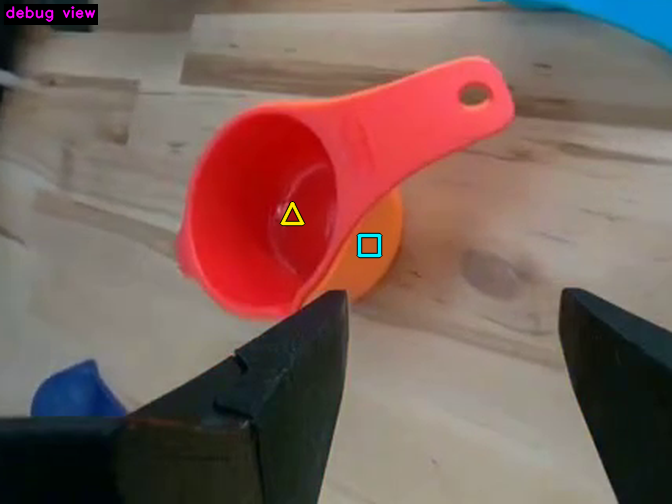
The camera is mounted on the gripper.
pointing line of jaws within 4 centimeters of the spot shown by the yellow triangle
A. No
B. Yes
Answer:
A
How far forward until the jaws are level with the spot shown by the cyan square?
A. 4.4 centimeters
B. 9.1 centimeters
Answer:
B
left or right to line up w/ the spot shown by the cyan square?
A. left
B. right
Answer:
A
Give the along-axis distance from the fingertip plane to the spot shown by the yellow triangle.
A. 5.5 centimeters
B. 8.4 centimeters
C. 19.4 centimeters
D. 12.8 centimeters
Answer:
D
